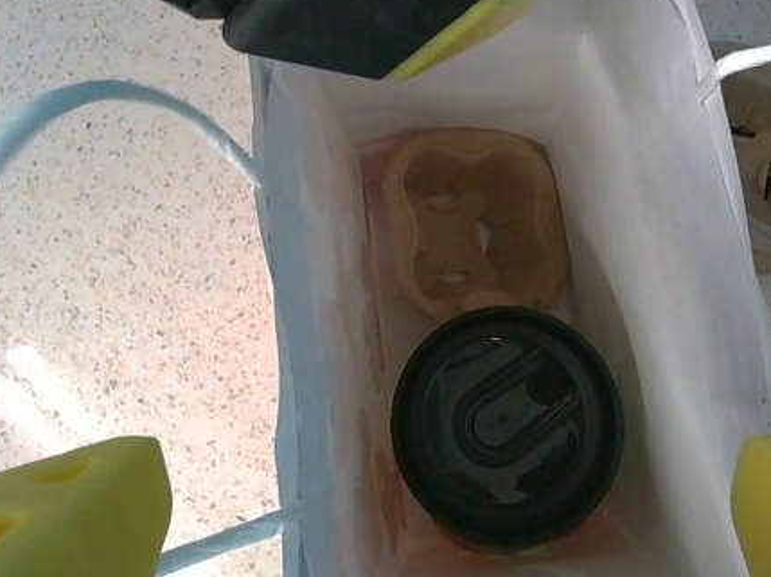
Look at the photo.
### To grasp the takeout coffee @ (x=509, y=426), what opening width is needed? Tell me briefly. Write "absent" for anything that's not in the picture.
Somewhere near 8.7 cm.

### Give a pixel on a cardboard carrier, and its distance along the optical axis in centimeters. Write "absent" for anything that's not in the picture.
(x=466, y=218), 41.1 cm

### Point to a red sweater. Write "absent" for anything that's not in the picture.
absent

